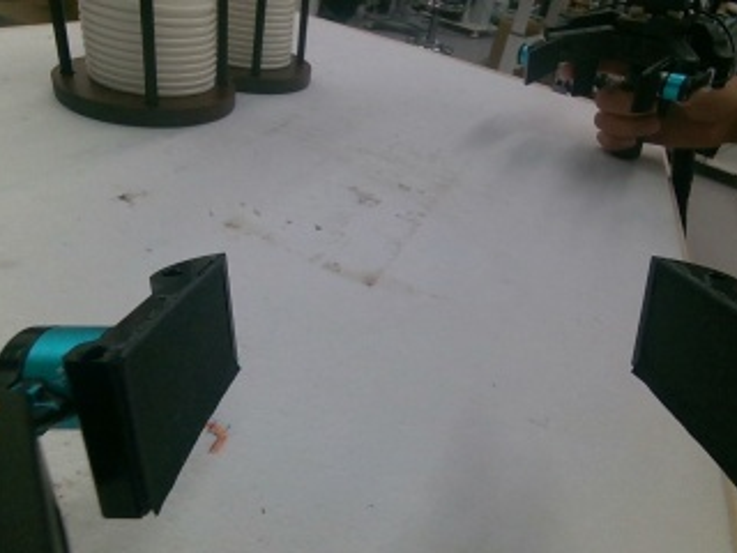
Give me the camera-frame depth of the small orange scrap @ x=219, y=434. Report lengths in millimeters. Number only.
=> 143
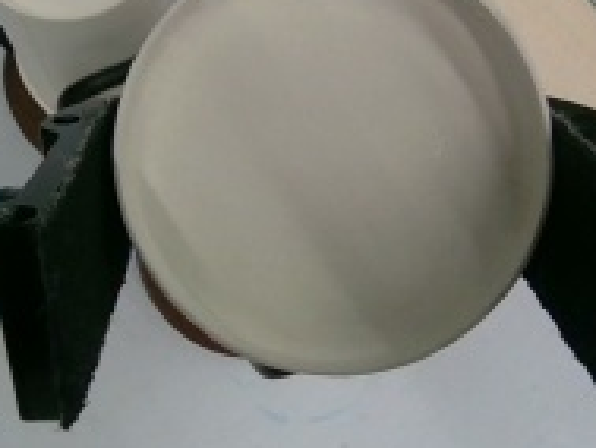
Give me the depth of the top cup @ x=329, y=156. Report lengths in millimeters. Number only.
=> 98
